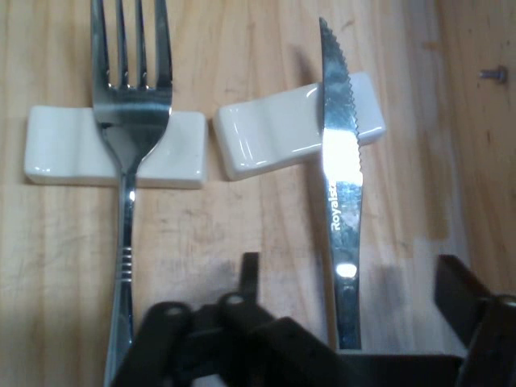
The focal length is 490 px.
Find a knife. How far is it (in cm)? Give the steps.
Position in the image: (342, 185)
Endpoints: (325, 185), (362, 181)
Apparent size = sqrt((362 - 325)^2 + (185 - 181)^2) = 37 px
Physical size ≈ 1.7 cm
Distance from the camera = focal length * physical size / apparent size = 490 * 1.7 / 37 = 22.5 cm
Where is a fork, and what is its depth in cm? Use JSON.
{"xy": [129, 106], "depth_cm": 20.8}
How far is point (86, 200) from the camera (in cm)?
21.9
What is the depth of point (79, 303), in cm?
21.0
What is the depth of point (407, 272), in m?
0.229
